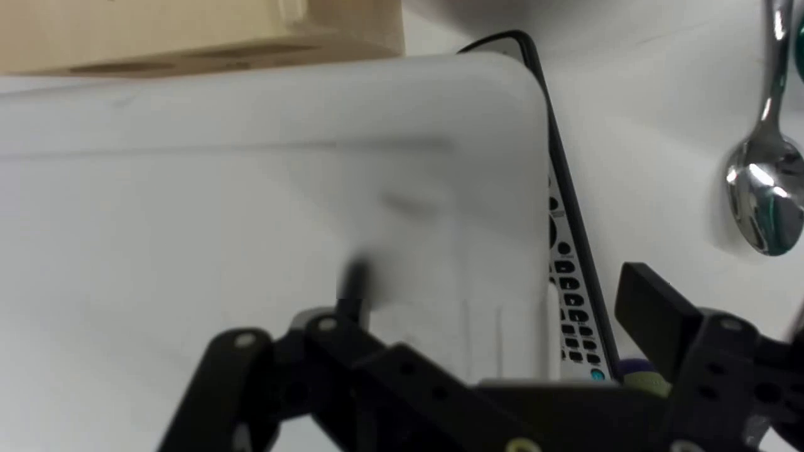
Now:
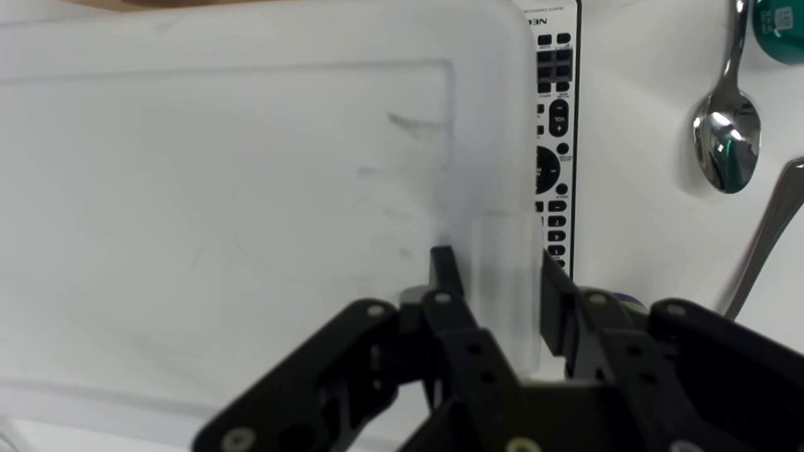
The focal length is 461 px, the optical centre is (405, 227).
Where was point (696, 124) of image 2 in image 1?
[730, 179]
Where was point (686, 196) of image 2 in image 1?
[721, 253]
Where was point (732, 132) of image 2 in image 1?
[775, 189]
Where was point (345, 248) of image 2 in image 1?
hidden
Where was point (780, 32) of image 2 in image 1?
out of view
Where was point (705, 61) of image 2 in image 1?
[739, 103]
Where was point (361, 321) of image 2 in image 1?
on the gripper
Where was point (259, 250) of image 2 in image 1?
hidden
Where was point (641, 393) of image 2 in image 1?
on the gripper
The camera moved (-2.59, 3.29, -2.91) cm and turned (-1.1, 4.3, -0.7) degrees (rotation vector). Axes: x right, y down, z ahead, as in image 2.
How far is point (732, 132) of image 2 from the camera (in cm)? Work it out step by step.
In image 1: (775, 189)
Lens distortion: small
Without the rotation = (775, 189) rotated by (1.1, -4.3, 0.7) degrees = (722, 186)
Disparity in y = 186 - 132 = 54 px
Pixels from centre = 186 - 227 = -41 px
Depth = (focal length * move down - pixels from centre * move ahead) / disparity = (461 * 3.29 - (-41) * (-2.91)) / 54 = (1516.69 - 119.31) / 54 = 1397.38 / 54 = 25.9 cm
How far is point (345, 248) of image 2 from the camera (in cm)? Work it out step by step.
In image 1: hidden, so can't triangulate
Depth by eye: about 20.2 cm
